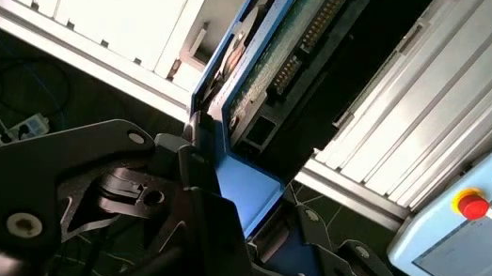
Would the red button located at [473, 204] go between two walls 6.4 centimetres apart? Yes.
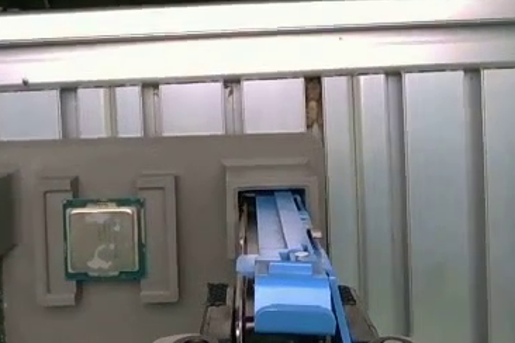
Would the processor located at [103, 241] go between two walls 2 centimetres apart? No.
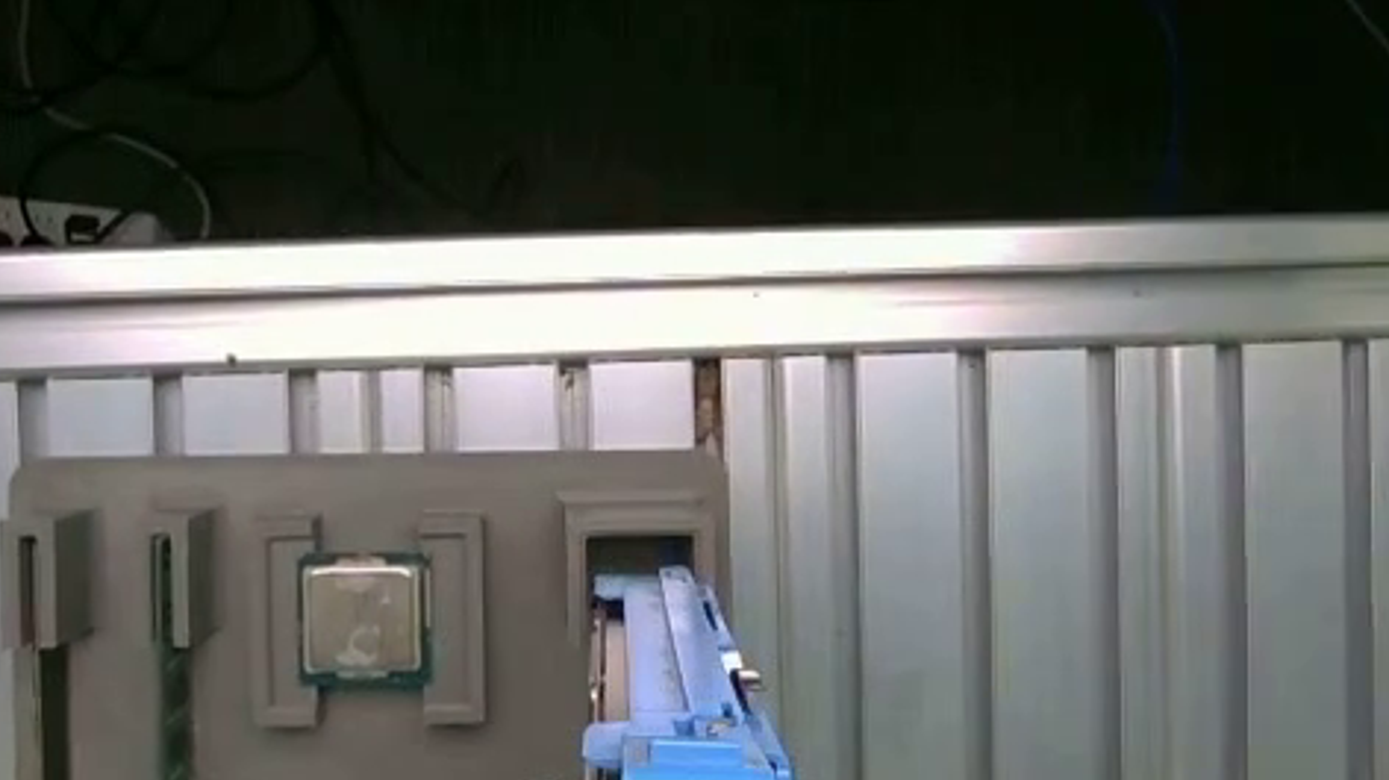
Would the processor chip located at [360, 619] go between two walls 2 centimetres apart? No.
